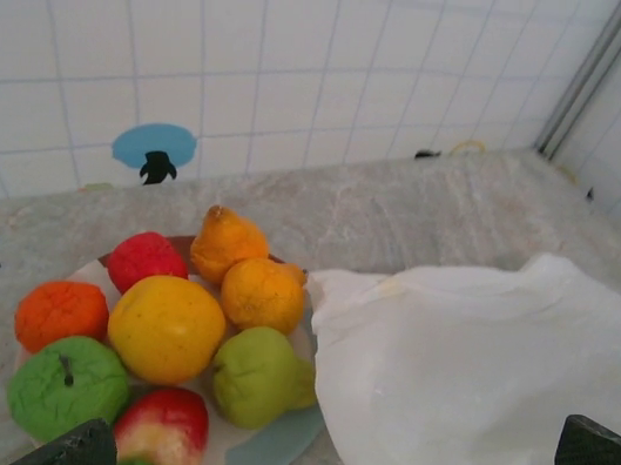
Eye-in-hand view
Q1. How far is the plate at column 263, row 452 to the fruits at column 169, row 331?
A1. approx. 4.4 inches

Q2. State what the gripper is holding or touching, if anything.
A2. The gripper does not appear to be holding anything; only its dark tips show at the bottom corners.

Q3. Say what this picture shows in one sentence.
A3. A plate of colorful fruits, which look artificial, sits on a gray countertop beside a crumpled white sheet, with a white tiled wall behind.

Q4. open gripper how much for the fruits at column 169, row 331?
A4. approx. 3.0 inches

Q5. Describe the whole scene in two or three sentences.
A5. A plate on a gray, stone-like counter holds several fruit-shaped items in red, orange, yellow and green. To its right lies a white, crumpled sheet that looks like paper or cloth. Behind the counter is a white tiled wall with a blue oval and a black figure low on it.

